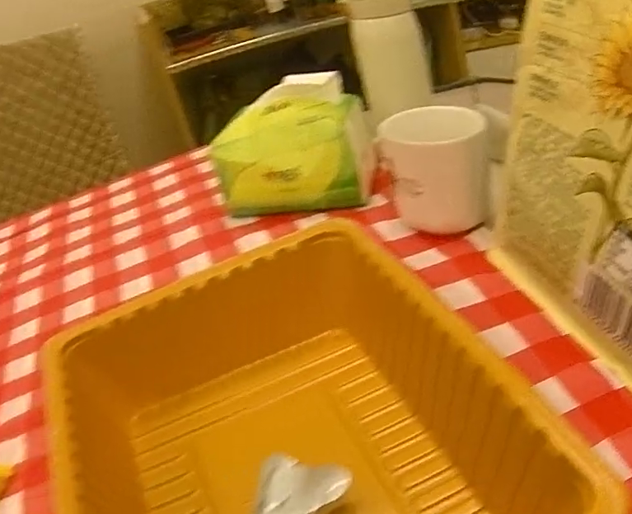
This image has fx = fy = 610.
> How far is the white mug at column 434, row 167 from me, looking through this camera? Measure in millimetres. Reply in plain English.
It's roughly 458 millimeters from the lens.
> Camera-wise, the point at column 441, row 119 or the white flask at column 389, row 44, which is closer? Reply in plain English.
The point at column 441, row 119 is nearer the lens.
> does the orange-yellow plastic tray at column 61, row 357 sit further than 640 millimeters away from the lens
Answer yes or no.
no
> I want to know how far the green tissue pack at column 290, row 167 is from the camera. Measure in millimetres. Reply in plain English.
Roughly 545 millimeters.
> The white flask at column 389, row 44 and the white mug at column 434, row 167: distance? Measure in millimetres. Reply in plain English.
Approximately 193 millimeters.
> Let me know the depth of the point at column 489, row 482. Measure in millimetres. Reply in plain English.
It's roughly 271 millimeters from the lens.
> camera to the point at column 402, row 490 distance pls
Measure in millimetres. Reply in plain English.
Estimated at 297 millimeters.
